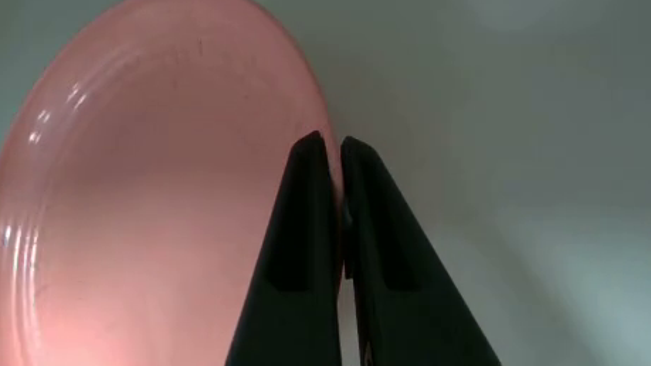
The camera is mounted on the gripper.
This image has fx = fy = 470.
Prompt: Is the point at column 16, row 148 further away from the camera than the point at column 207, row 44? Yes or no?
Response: yes

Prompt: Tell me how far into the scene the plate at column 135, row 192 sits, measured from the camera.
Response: As far as I can tell, the plate at column 135, row 192 is 178 millimeters from the camera.

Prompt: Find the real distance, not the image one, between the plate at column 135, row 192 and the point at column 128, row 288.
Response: Taking depth into account, the plate at column 135, row 192 and the point at column 128, row 288 are 37 millimeters apart.

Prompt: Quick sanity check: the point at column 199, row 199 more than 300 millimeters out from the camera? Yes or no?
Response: no

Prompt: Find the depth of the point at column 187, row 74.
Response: In camera coordinates, the point at column 187, row 74 has a depth of 167 millimeters.

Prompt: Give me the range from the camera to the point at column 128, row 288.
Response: The picture puts the point at column 128, row 288 at a depth of 176 millimeters.

